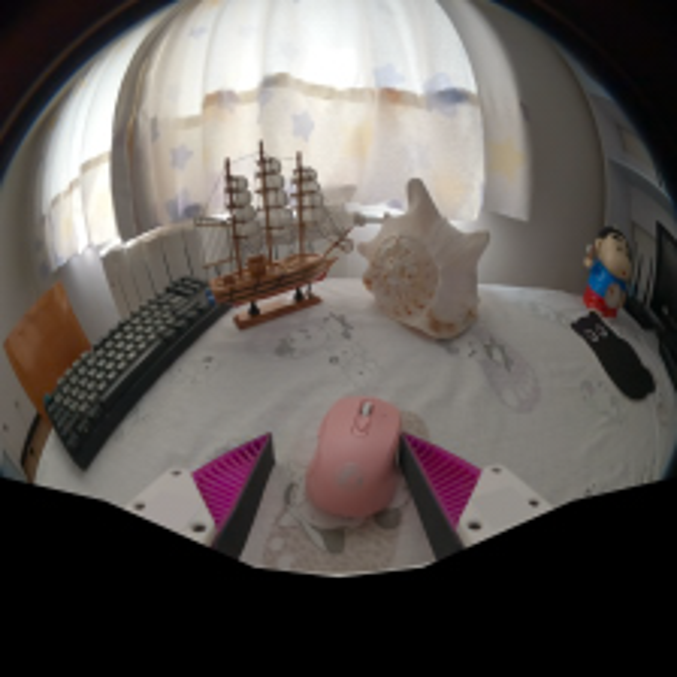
From the camera, how far is the spot at x=246, y=367? Give it in cm. Round it.
29 cm, roughly.

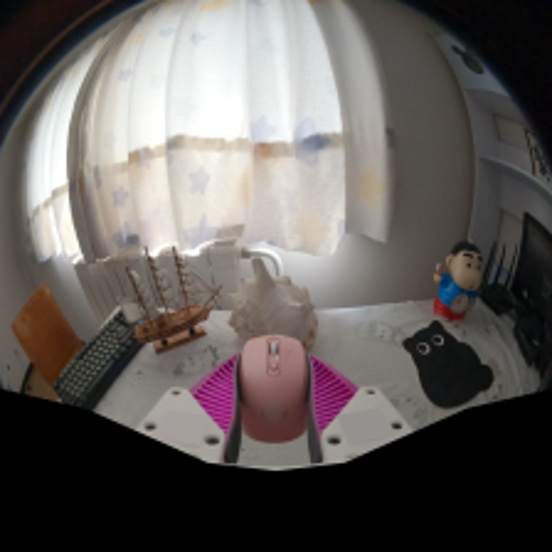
From the camera, how far is the spot at x=124, y=282? Give it in cm. Round it.
70 cm, roughly.

